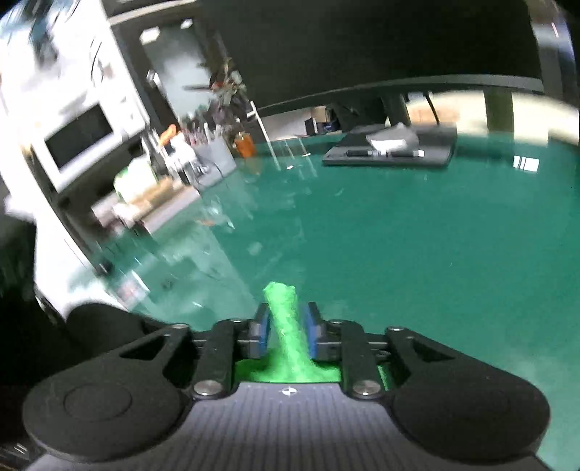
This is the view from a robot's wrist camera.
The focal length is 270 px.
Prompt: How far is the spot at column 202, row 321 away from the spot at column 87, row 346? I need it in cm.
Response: The distance is about 17.0 centimeters.

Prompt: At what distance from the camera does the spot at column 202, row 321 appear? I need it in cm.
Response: 27.1 centimeters, roughly.

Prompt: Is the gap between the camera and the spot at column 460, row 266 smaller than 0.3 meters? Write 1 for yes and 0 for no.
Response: 1

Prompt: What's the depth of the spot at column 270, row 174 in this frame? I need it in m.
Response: The depth is 0.541 meters.

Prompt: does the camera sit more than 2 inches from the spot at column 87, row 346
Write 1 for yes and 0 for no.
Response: 1

